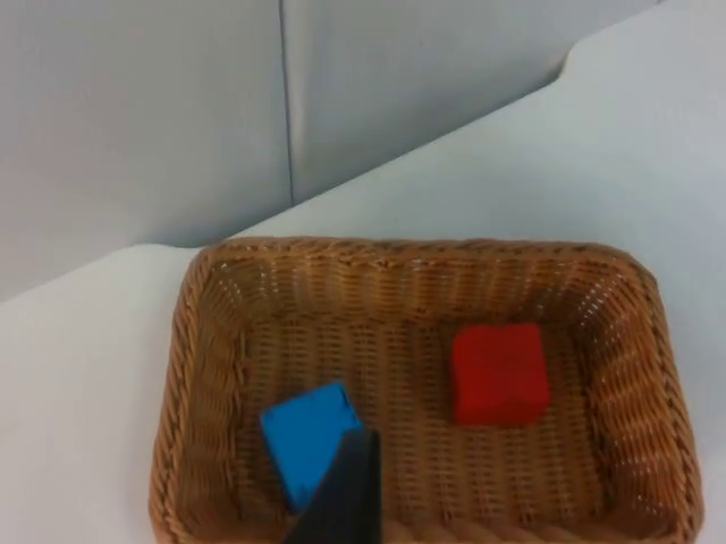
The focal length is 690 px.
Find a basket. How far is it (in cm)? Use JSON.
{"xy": [280, 316], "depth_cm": 46.7}
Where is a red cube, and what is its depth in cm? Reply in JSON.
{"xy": [497, 359], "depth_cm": 40.6}
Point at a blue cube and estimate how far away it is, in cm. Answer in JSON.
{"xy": [303, 427], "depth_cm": 38.1}
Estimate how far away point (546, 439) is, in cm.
44.2
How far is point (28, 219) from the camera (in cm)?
42.7
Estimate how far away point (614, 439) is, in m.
0.43
